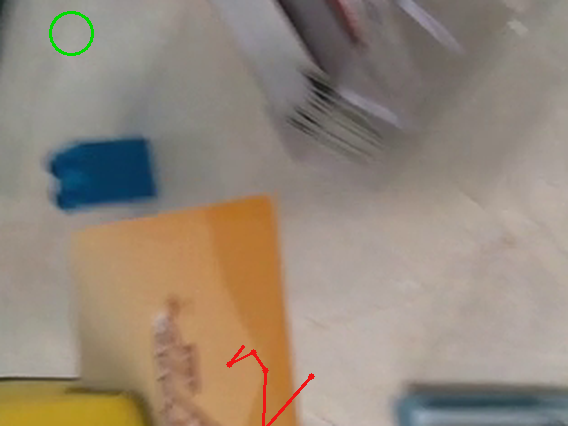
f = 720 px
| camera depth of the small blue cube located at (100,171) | 35 cm |
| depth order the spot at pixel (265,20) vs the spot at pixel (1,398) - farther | the spot at pixel (265,20) |
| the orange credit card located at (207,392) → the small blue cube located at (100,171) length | 22 cm |
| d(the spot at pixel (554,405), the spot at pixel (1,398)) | 16 cm |
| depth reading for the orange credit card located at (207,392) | 15 cm |
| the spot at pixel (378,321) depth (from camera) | 26 cm |
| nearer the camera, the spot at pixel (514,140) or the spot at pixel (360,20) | the spot at pixel (360,20) |
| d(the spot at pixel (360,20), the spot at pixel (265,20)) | 4 cm |
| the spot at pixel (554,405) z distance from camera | 21 cm |
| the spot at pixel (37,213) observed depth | 48 cm |
